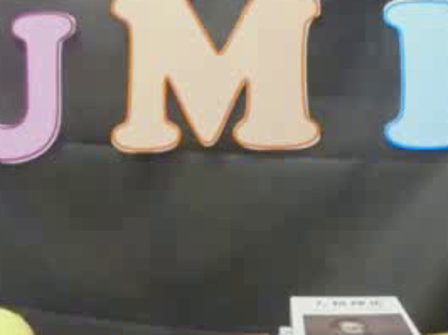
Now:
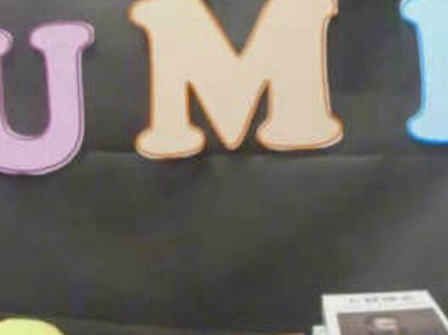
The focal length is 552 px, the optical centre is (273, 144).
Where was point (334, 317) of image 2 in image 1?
[300, 319]
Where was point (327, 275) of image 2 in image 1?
[296, 277]
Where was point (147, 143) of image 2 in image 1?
[122, 137]
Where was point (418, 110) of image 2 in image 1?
[396, 115]
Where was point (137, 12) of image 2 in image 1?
[119, 6]
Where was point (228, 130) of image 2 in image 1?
[204, 127]
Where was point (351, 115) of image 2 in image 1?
[328, 118]
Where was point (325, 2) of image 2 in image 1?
[308, 3]
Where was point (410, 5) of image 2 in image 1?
[393, 10]
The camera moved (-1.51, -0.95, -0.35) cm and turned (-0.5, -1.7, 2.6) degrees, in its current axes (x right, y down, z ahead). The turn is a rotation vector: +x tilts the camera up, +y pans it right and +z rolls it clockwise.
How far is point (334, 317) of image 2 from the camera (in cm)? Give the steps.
In image 1: (300, 319)
Lens distortion: too large to triangulate
Depth ≈ 75.9 cm
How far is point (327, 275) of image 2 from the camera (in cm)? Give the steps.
In image 1: (296, 277)
Lens distortion: too large to triangulate
Depth ≈ 101.8 cm
